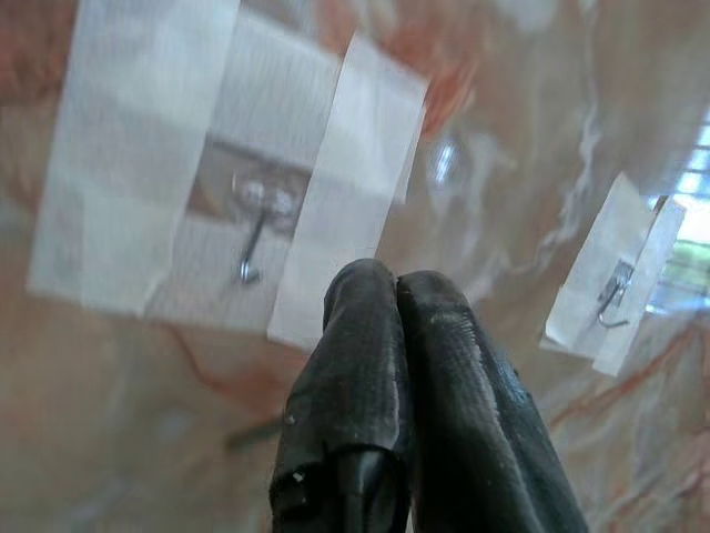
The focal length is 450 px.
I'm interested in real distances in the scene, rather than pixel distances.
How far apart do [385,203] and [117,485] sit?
130mm

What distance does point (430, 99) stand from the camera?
0.506ft

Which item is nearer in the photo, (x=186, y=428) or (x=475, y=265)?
(x=186, y=428)

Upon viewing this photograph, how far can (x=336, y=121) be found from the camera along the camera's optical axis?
140 millimetres

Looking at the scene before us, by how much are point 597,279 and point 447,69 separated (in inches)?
6.10

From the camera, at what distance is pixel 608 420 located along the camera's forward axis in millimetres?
324

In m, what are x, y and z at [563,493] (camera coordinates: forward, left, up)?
(0.054, -0.025, -0.028)

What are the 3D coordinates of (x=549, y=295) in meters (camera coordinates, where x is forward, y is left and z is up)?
(0.229, -0.099, -0.017)

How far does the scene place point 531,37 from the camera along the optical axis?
0.548 feet

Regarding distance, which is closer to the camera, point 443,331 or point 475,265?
point 443,331

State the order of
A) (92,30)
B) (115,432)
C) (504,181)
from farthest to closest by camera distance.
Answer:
(504,181) → (115,432) → (92,30)

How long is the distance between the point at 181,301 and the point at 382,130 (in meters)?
0.083

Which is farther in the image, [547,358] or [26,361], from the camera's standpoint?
[547,358]

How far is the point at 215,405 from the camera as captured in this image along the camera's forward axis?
0.157 metres

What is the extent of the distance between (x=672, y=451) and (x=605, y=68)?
386 millimetres

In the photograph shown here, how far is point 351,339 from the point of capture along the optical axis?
0.064m

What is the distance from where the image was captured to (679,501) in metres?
0.480

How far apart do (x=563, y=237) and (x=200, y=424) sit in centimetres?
17.9

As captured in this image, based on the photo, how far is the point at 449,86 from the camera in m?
0.156

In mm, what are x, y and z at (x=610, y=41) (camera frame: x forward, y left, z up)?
(188, -107, 92)

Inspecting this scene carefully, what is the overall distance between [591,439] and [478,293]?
0.201 meters

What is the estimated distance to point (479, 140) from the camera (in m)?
0.172

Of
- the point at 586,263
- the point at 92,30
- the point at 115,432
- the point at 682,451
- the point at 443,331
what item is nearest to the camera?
the point at 443,331
